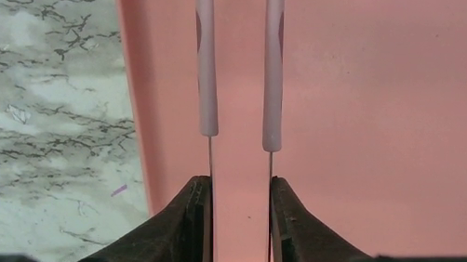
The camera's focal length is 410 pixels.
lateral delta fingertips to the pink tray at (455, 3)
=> Should be 9.7 cm right.
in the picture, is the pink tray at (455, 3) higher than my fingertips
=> Yes.
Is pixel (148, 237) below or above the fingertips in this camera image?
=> Pixel (148, 237) appears below the fingertips in the camera image.
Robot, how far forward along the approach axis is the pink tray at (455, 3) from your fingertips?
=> 8.3 cm from the fingertips.
